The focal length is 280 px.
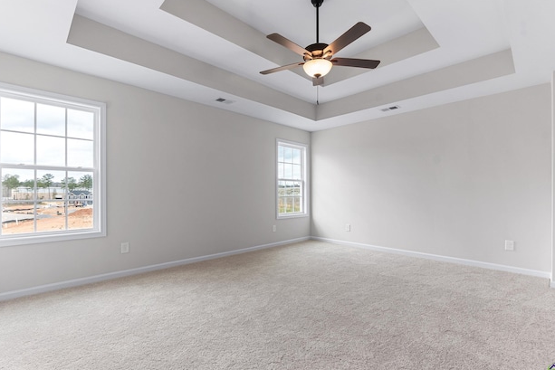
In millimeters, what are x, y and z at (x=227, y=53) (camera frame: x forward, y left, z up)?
(3492, 619, 1628)

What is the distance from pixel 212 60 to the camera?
145 inches

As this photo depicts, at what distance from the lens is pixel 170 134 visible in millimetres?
4165

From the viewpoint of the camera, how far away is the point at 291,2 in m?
2.93

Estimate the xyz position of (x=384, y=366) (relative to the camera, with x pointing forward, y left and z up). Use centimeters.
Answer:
(181, -69, -118)

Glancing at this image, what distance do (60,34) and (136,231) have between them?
236cm

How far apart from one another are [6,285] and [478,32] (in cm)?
562

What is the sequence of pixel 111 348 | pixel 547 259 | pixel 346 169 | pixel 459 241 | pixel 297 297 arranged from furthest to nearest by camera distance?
pixel 346 169 > pixel 459 241 > pixel 547 259 > pixel 297 297 > pixel 111 348

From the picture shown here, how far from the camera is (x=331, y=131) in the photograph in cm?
609

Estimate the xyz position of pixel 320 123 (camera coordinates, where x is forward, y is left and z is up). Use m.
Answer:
(5.74, -0.88, 1.25)

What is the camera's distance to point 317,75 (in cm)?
291

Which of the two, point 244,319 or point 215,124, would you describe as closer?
point 244,319

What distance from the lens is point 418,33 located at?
135 inches

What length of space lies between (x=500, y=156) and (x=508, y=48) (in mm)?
1456

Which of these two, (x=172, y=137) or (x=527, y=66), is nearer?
(x=527, y=66)

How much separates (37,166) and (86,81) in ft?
3.77

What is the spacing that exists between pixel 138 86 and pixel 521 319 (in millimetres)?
4936

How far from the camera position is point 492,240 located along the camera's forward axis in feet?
13.3

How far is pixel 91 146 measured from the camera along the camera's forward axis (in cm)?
354

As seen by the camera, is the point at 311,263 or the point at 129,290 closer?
the point at 129,290

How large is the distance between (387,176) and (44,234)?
5145 mm

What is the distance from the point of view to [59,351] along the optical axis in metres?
1.97

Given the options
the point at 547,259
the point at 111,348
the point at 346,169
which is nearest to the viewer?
the point at 111,348
